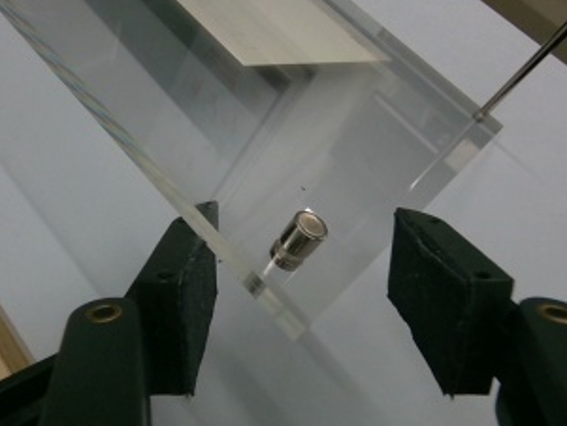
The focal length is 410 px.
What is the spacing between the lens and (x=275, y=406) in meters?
0.11

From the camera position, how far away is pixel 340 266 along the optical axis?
147mm

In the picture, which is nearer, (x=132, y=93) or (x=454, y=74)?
(x=132, y=93)

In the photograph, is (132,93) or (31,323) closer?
(31,323)

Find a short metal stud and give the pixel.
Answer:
(302, 238)

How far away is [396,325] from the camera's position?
14.0 cm

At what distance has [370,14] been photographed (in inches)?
11.85

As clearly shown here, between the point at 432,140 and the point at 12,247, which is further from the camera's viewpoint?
the point at 432,140

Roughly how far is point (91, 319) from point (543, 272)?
0.20 m

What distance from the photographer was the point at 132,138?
144mm

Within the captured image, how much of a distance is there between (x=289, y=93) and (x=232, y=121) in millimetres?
42

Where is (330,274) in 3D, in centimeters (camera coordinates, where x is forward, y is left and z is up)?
(14.3, -1.6, -2.1)

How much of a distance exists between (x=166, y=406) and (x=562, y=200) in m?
0.24

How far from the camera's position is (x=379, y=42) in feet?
0.91

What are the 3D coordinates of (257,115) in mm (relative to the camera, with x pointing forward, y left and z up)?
(182, 12, 43)

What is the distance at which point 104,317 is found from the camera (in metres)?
0.07

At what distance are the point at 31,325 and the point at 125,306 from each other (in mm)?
50

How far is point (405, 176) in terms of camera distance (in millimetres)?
196

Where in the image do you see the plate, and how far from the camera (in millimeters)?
(153,108), 161 millimeters
